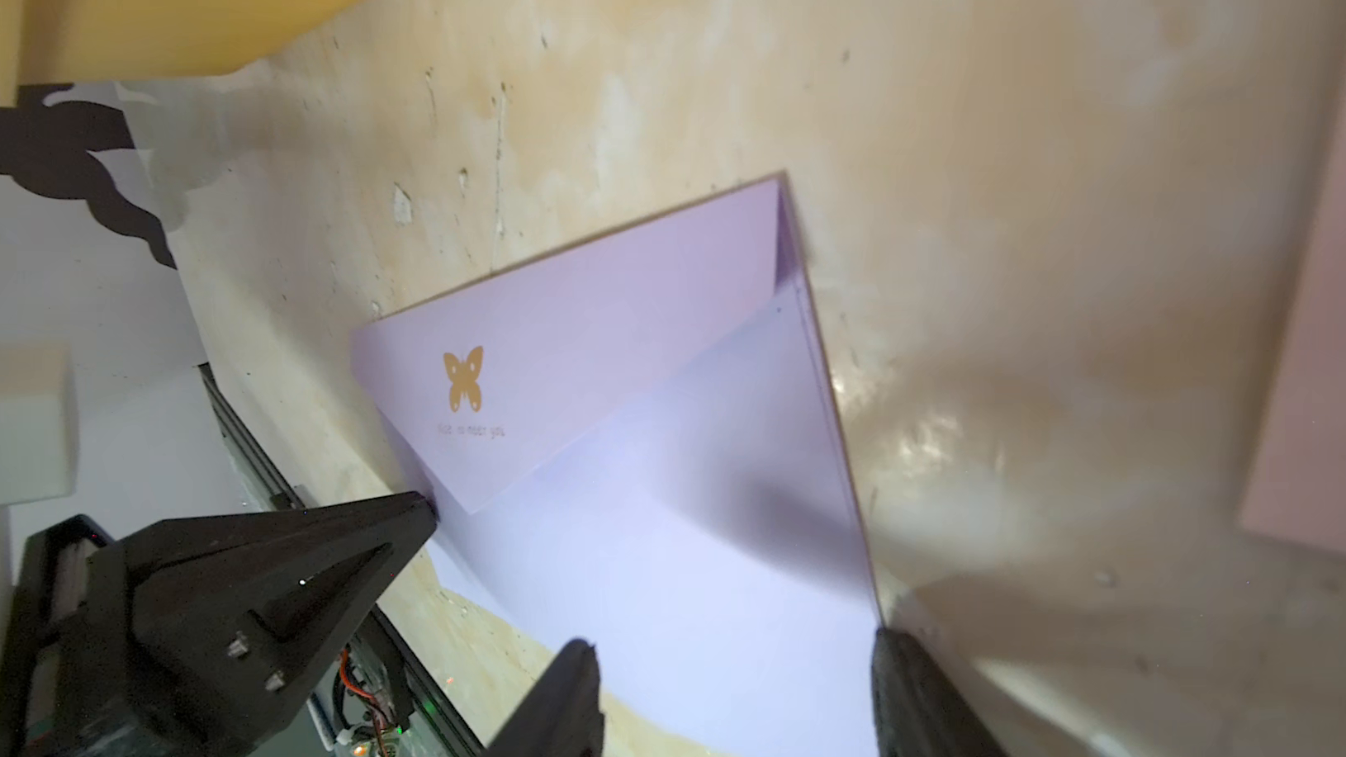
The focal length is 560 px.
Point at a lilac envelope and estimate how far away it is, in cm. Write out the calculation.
Location: (627, 450)
Opposite edges: (560, 253), (696, 741)
Size in pixels = √((696 − 560)² + (741 − 253)²) = 507 px
Actual size ≈ 12.3 cm
Distance from the camera = focal length × actual size / size in pixels = 560 × 12.3 / 507 = 13.6 cm
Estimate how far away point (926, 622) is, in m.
0.09
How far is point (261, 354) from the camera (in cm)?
35.3
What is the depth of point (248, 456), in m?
0.50
